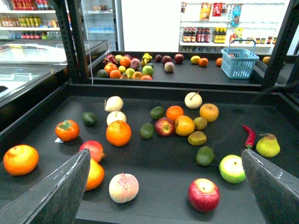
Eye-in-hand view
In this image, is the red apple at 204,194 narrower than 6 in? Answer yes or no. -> yes
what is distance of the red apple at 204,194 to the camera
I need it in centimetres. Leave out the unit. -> 48.9
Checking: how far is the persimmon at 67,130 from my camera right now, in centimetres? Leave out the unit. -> 73.3
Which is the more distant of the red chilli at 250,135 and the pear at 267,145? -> red chilli
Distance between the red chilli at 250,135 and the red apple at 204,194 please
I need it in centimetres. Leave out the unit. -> 44.5
